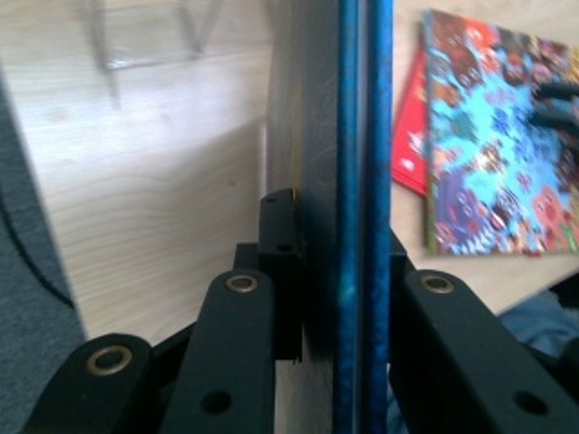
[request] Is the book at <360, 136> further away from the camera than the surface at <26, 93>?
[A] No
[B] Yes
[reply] [A]
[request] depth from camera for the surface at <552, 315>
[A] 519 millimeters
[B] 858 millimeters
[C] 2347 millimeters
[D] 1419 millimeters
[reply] [A]
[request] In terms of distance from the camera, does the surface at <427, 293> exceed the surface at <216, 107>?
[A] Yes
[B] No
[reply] [B]
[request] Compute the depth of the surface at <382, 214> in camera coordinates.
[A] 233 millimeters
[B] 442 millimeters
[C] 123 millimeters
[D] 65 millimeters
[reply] [D]
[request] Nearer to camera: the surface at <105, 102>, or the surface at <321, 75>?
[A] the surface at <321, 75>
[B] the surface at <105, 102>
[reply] [A]
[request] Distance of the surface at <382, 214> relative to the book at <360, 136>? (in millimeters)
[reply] 13 millimeters
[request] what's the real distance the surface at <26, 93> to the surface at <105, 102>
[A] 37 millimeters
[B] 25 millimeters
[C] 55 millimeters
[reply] [C]
